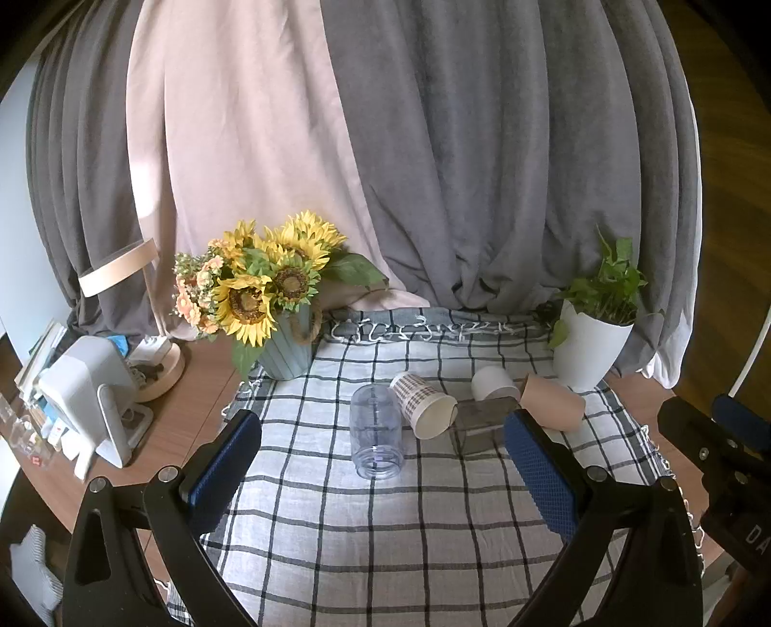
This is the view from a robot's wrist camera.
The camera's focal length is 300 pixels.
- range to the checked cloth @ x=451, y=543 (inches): 10.5
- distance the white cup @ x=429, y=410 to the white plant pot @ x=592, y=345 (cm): 28.7
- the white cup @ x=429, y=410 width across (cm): 5.8
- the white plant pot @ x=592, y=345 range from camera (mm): 386
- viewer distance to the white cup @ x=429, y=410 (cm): 37.2
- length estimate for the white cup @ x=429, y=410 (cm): 9.6
